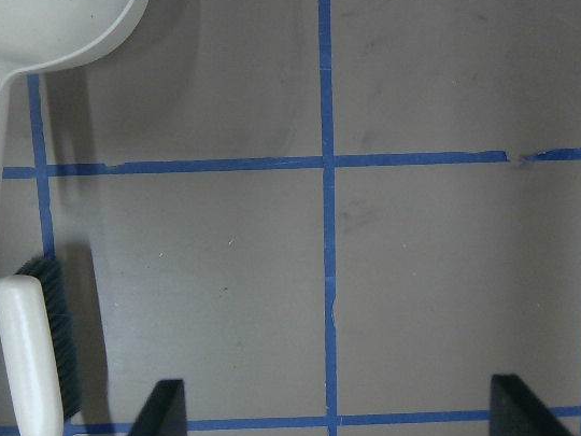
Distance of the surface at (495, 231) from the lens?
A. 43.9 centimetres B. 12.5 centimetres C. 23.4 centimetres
A
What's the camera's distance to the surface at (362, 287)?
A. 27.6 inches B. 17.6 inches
B
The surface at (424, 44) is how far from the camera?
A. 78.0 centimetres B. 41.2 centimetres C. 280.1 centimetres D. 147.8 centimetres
B
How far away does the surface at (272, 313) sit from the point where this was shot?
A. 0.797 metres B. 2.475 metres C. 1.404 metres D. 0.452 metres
D
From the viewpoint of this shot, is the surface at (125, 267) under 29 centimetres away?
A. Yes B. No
B
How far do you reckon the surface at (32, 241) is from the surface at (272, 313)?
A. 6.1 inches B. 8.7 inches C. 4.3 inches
B
